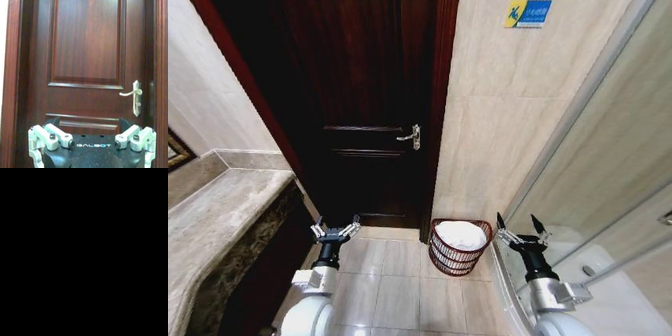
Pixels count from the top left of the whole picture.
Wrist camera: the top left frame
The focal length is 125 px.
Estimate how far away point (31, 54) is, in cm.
75.0
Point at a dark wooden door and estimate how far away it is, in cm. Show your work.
Pixel: (87, 50)
Edge pixels: (28, 77), (145, 77)
Span in pixels = 145 − 28 = 117 px
True span ≈ 67.8 cm
Depth = focal length × true span / span in pixels = 125 × 67.8 / 117 = 72.4 cm
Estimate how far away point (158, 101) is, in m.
0.587
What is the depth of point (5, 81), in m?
0.642
